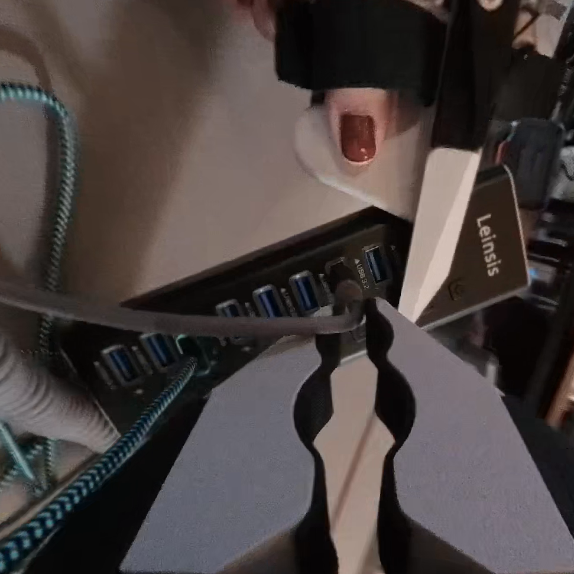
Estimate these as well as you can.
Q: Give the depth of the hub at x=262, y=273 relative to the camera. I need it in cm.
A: 16.9 centimetres.
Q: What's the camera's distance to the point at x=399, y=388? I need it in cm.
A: 9.6 centimetres.
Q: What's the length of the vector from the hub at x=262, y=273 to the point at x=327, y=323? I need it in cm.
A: 5.3 centimetres.
